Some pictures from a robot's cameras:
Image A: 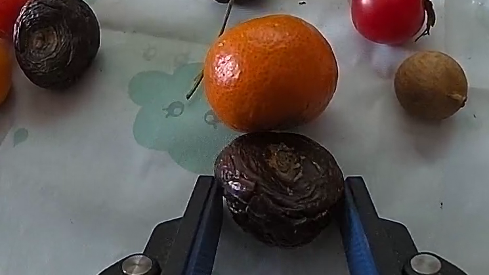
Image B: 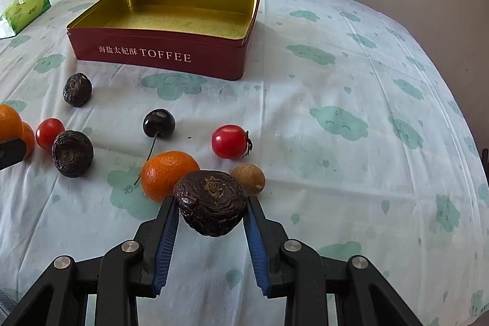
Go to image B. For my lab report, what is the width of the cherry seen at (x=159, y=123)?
Around 28 millimetres.

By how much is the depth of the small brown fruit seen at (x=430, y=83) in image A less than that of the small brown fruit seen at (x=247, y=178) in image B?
34 millimetres.

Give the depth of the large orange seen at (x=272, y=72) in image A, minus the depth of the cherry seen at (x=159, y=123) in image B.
-77 millimetres.

